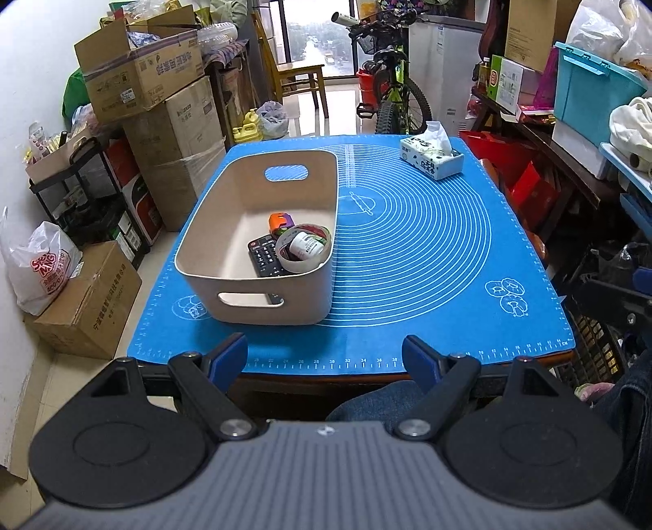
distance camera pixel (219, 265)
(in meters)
0.479 m.
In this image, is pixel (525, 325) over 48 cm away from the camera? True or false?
False.
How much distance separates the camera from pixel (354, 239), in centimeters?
52.0 cm.
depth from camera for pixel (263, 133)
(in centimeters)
188.4 cm.
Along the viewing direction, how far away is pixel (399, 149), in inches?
29.4 in.
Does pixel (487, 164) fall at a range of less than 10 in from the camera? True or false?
False.
